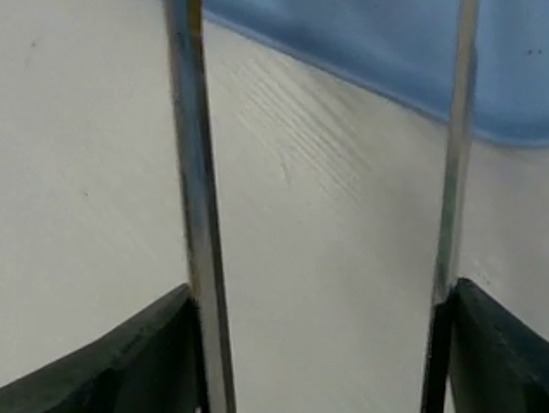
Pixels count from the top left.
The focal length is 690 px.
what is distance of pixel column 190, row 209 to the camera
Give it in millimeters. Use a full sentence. From where the picture was taken, pixel column 190, row 209 is about 237 mm away.
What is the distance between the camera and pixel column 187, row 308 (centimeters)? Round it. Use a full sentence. Measured from the camera, pixel column 187, row 308 is 13 cm away.
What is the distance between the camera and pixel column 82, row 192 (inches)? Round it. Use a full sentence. The z-distance from the camera to pixel column 82, row 192 is 10 in.
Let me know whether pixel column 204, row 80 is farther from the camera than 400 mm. no
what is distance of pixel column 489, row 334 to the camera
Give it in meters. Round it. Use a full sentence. Pixel column 489, row 334 appears at a camera distance of 0.10 m.
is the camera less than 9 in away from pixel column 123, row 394 yes
